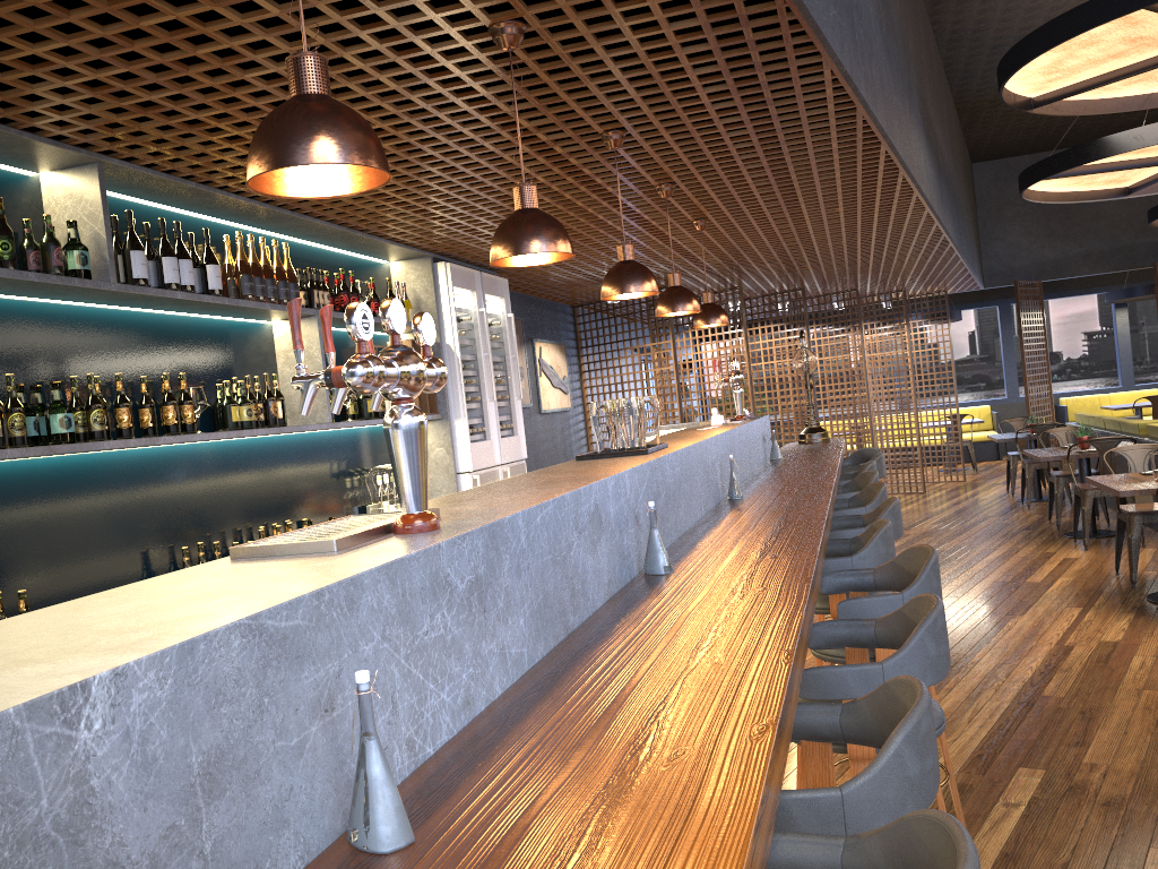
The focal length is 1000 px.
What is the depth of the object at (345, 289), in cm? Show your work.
Opposite edges: (342, 268), (342, 311)
Actual span ~ 23.7 cm
Span in pixels = 311 - 268 = 43 px
Depth = focal length * actual span / span in pixels = 1000 * 23.7 / 43 = 551.2 cm
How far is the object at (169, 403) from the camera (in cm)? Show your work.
Opposite edges: (164, 371), (171, 434)
Actual span ~ 25.3 cm
Span in pixels = sqrt((171 - 164)**2 + (434 - 371)**2) = 63 px
Depth = focal length * actual span / span in pixels = 1000 * 25.3 / 63 = 401.6 cm
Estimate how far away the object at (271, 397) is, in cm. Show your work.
Opposite edges: (268, 374), (273, 426)
Actual span ~ 24.5 cm
Span in pixels = sqrt((273 - 268)**2 + (426 - 374)**2) = 52 px
Depth = focal length * actual span / span in pixels = 1000 * 24.5 / 52 = 471.2 cm
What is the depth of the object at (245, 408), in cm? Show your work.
Opposite edges: (242, 381), (246, 429)
Actual span ~ 21.6 cm
Span in pixels = sqrt((246 - 242)**2 + (429 - 381)**2) = 48 px
Depth = focal length * actual span / span in pixels = 1000 * 21.6 / 48 = 450.0 cm
